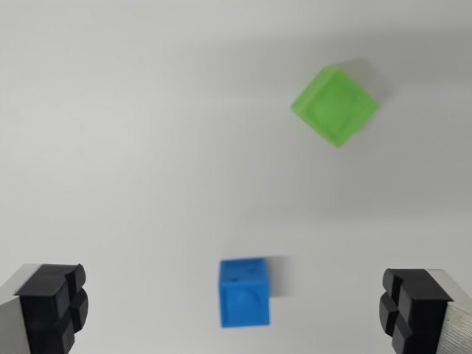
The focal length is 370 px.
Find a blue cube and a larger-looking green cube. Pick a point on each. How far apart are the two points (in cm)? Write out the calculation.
Blue cube: at (243, 276), depth ~ 40.7 cm
Larger-looking green cube: at (335, 106), depth ~ 35.1 cm
Offset across the image ~ 19.5 cm
Depth offset = 40.7 - 35.1 = 5.6 cm
Total distance = sqrt(offset across the image**2 + depth offset**2) = sqrt(19.5**2 + 5.6**2) = 20.3 cm
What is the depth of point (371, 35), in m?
0.383
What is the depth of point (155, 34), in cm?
37.6
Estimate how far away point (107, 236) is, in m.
0.432
